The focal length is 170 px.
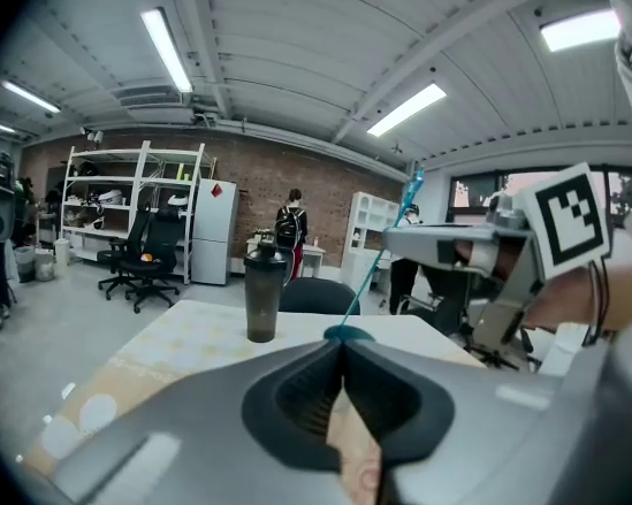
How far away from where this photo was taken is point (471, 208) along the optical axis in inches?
89.16

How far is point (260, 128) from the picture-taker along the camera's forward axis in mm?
2390

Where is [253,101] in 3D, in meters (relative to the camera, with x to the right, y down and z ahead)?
(-1.025, -2.314, 2.161)

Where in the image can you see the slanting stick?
(373, 268)

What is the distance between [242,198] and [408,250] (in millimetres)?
3190

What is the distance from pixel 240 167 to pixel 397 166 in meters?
3.277

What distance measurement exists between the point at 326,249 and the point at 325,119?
2.327 meters

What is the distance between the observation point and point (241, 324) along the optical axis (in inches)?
16.08

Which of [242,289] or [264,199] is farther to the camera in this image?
[264,199]

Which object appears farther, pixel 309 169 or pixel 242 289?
pixel 309 169

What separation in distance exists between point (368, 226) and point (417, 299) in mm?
2263

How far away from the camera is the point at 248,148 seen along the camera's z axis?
2744 mm

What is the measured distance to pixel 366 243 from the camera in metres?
3.432

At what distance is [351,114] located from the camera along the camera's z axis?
205.0cm

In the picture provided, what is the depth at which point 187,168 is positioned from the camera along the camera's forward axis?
247.4 cm

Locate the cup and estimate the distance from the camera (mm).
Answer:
[347, 334], 246 mm

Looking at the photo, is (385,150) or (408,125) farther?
(385,150)

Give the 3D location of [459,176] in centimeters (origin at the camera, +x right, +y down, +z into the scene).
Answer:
(266.6, -146.9, 246.5)

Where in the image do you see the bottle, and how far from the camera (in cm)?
[261, 295], 33.6 cm

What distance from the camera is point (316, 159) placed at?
3067 mm
